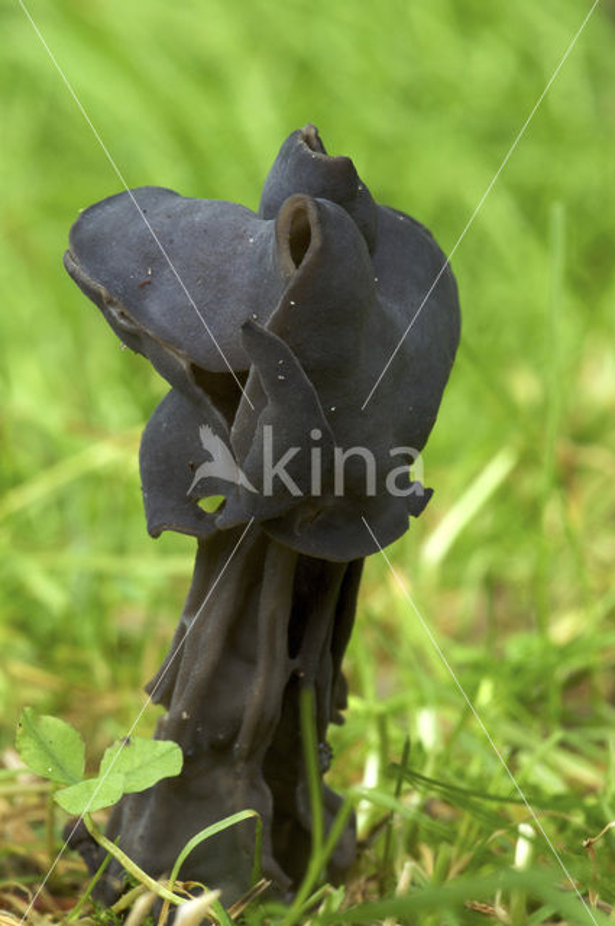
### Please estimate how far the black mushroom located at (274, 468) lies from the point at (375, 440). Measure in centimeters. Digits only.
1.3

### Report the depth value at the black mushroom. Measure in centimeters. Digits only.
17.5

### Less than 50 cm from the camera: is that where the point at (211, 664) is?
yes

